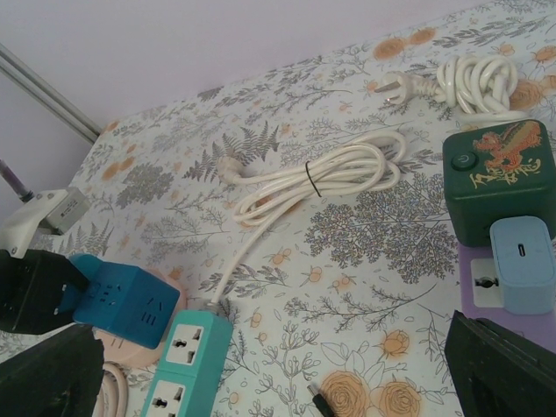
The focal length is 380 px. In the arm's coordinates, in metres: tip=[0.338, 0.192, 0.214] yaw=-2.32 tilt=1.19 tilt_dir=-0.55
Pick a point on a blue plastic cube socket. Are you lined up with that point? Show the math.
Blue plastic cube socket: at (527, 268)
Going straight down, the gripper lands: below the picture
Offset right in the picture: about 0.080 m
Offset up in the picture: about 0.070 m
Picture right, in the arm's axes = (cos(yaw), sin(yaw)) = (cos(-2.32), sin(-2.32)) = (-0.681, -0.732)
Picture up, in the arm's axes = (-sin(yaw), cos(yaw)) = (0.732, -0.681)
Move = offset right * picture right + offset up * picture up = 0.080 * (-0.681, -0.732) + 0.070 * (0.732, -0.681) = (-0.003, -0.106) m
New position = tip + move = (0.338, 0.192) + (-0.003, -0.106) = (0.335, 0.086) m
Length of the move = sqrt((-0.003)^2 + (-0.106)^2) = 0.106 m
Lined up (within 0.02 m)? 0.106 >= 0.02, so no
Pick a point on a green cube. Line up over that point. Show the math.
Green cube: at (501, 180)
Going straight down, the gripper lands: below the picture
Offset right in the picture: about 0.083 m
Offset up in the picture: about 0.114 m
Picture right, in the arm's axes = (cos(yaw), sin(yaw)) = (cos(-2.32), sin(-2.32)) = (-0.681, -0.732)
Picture up, in the arm's axes = (-sin(yaw), cos(yaw)) = (0.732, -0.681)
Move = offset right * picture right + offset up * picture up = 0.083 * (-0.681, -0.732) + 0.114 * (0.732, -0.681) = (0.027, -0.138) m
New position = tip + move = (0.338, 0.192) + (0.027, -0.138) = (0.365, 0.054) m
Length of the move = sqrt(0.027^2 + (-0.138)^2) = 0.141 m
Lined up already (within 0.02 m)? 0.141 >= 0.02, so no
